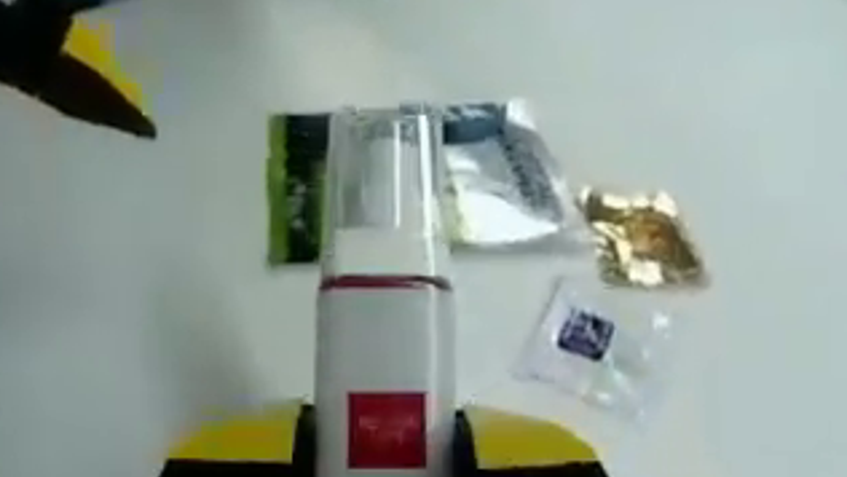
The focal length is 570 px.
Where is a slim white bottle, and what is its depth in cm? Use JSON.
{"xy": [381, 317], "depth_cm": 11.1}
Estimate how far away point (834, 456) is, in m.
0.18
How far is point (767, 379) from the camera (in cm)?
21.6
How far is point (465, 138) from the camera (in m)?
0.33
